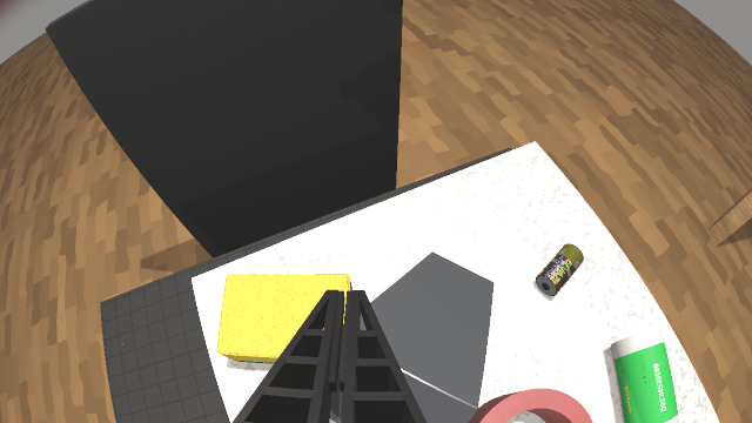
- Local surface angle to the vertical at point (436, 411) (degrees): 51°
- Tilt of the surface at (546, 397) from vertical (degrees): 90°
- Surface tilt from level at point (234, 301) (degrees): 0°
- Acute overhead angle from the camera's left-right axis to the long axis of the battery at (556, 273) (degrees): 39°
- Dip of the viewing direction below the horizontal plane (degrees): 58°
